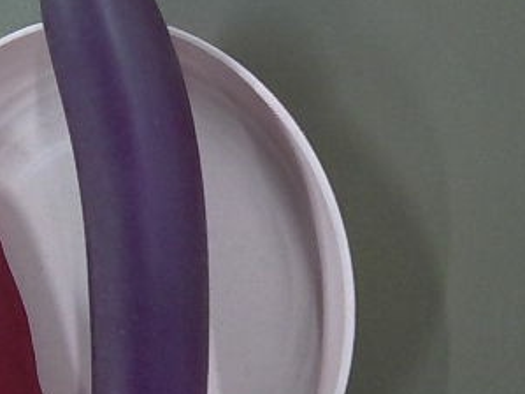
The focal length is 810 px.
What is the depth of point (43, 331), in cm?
34.7
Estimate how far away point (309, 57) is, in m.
0.32
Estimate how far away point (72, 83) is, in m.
0.27
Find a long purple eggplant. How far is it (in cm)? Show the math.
Position in the image: (118, 76)
Edge pixels: (87, 271), (206, 259)
Size in the image = √((206 − 87)² + (271 − 259)²) = 120 px
Real size ≈ 4.0 cm
Distance from the camera = focal length × real size ÷ size in the image = 810 × 4.0 ÷ 120 = 27.0 cm
